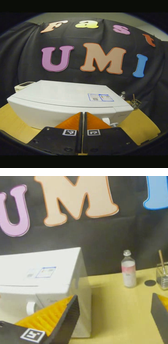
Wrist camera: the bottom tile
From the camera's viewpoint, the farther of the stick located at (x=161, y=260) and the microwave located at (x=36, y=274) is the stick.
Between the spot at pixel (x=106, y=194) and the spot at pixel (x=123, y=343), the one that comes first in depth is the spot at pixel (x=123, y=343).
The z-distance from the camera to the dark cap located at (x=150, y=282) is sixty-two centimetres.
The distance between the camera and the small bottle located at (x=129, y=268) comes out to fifty-nine centimetres.
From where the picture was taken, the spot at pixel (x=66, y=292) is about thirty-one centimetres away.
